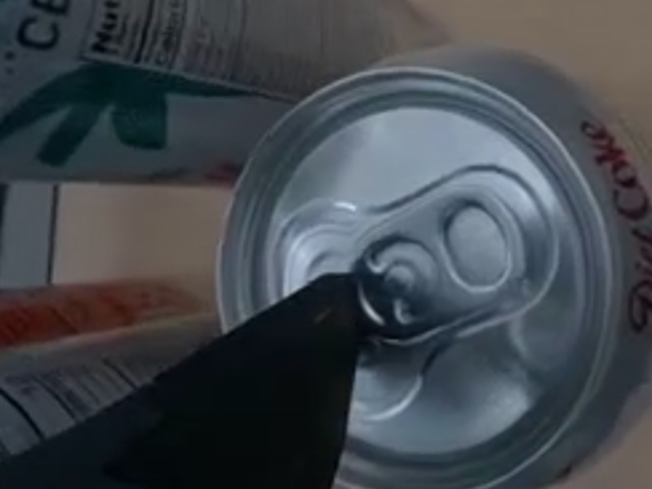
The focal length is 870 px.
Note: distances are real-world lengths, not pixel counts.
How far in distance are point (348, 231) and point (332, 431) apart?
0.031m

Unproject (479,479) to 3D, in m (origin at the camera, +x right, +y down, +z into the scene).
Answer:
(0.020, 0.030, 0.111)

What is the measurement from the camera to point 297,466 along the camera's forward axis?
88 mm

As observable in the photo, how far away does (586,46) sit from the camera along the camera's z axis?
0.213m

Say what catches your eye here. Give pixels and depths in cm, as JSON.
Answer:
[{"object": "silver Diet Coke can", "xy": [442, 273], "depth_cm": 11.2}]

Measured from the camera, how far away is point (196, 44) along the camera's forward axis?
12.9 cm

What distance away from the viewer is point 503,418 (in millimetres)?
109

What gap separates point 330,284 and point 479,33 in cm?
14.4

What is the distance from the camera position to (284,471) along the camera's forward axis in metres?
0.083

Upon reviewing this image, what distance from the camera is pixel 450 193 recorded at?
11.1cm

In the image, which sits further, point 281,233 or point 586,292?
point 281,233

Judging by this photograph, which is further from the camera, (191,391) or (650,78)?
(650,78)

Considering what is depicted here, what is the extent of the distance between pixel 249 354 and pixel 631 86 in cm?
15.7

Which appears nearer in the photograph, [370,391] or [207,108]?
[370,391]

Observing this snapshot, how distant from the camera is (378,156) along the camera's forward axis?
0.117m

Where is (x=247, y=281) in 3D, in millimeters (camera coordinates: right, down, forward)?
(-11, 5, 129)

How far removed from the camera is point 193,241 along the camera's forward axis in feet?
0.909
